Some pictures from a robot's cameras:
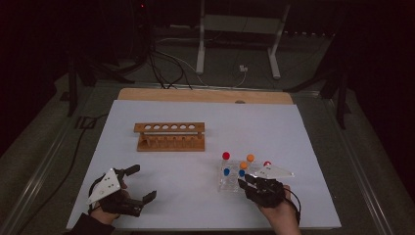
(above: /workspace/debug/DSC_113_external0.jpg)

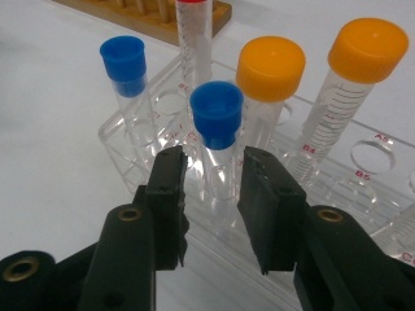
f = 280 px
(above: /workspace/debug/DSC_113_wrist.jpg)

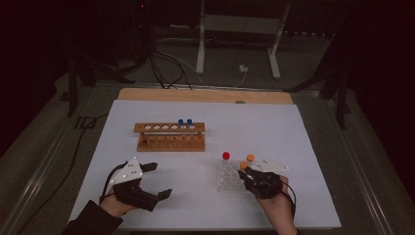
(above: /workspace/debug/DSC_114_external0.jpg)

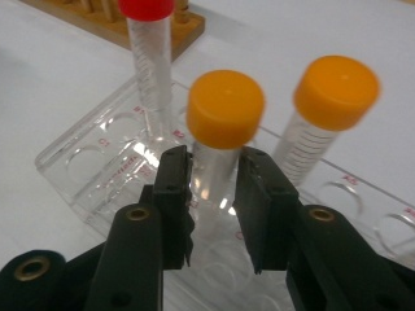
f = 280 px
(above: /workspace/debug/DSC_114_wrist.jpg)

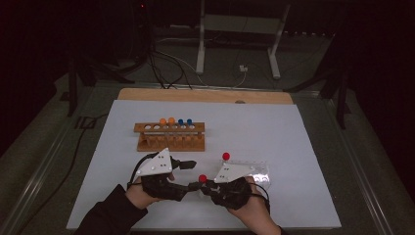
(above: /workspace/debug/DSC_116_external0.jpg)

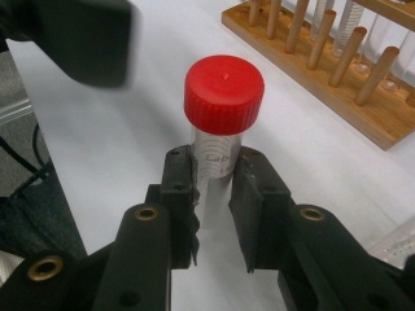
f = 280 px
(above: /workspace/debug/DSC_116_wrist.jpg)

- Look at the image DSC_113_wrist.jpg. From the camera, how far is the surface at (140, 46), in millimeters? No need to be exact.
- ~102 millimetres
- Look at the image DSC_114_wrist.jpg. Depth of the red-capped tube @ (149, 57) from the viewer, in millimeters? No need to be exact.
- ~114 millimetres
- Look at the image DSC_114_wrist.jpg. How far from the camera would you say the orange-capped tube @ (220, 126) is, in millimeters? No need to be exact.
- ~72 millimetres
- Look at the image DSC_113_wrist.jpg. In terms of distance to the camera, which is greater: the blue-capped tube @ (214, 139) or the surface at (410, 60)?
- the surface at (410, 60)
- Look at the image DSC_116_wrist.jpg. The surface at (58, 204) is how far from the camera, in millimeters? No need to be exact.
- ~286 millimetres
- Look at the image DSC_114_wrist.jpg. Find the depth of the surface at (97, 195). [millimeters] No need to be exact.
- ~114 millimetres
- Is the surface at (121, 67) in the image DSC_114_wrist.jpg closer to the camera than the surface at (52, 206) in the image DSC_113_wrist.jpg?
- no
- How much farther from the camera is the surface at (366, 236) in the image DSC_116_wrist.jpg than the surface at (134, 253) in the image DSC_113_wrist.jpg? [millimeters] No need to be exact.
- 158 millimetres
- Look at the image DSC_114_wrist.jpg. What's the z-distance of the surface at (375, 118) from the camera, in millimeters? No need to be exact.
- ~240 millimetres
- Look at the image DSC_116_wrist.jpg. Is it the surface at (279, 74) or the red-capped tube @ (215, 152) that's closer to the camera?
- the red-capped tube @ (215, 152)
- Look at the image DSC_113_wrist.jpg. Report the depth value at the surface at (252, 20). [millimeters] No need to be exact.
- ~302 millimetres
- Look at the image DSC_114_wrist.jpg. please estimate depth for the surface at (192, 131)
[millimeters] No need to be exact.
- ~75 millimetres
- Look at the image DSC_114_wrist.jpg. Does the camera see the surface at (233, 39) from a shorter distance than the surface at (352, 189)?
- no
